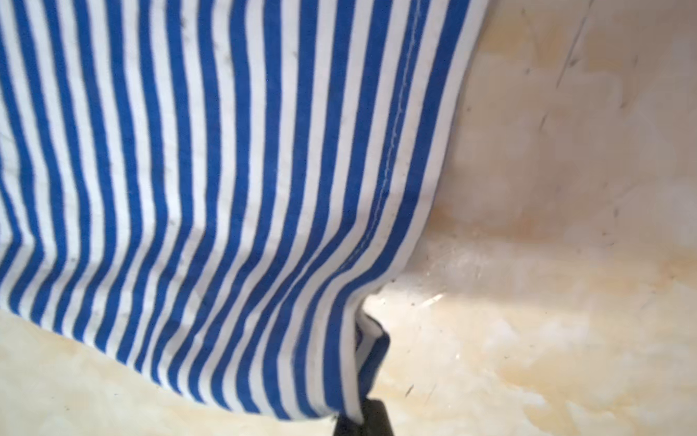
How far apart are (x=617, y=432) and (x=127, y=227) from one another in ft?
0.654

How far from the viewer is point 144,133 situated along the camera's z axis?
0.359ft

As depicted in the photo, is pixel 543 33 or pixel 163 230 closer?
pixel 543 33

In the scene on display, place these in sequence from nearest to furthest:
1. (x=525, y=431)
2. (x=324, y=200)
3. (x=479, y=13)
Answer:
(x=479, y=13), (x=324, y=200), (x=525, y=431)

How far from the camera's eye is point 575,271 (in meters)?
0.113

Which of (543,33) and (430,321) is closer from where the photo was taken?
(543,33)

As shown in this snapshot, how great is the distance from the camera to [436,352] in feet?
0.429

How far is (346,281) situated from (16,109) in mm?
111

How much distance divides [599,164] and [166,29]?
127mm

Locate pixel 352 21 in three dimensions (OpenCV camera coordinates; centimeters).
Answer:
(0.1, -4.8, 9.4)

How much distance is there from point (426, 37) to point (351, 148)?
34 millimetres

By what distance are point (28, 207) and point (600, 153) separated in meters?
0.182

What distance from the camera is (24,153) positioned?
0.379 ft

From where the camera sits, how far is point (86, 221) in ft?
0.400

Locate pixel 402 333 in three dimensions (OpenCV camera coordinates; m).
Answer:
(0.021, 0.041, 0.129)

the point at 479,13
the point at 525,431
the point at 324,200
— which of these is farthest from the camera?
the point at 525,431

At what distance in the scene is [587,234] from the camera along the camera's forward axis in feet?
0.355

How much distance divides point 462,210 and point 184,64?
9.1 centimetres

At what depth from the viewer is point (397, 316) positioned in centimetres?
12.7

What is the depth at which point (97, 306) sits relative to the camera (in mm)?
132

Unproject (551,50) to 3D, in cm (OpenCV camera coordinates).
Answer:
(5.4, -4.1, 9.2)

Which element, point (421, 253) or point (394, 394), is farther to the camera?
point (394, 394)

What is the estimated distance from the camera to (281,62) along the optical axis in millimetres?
99
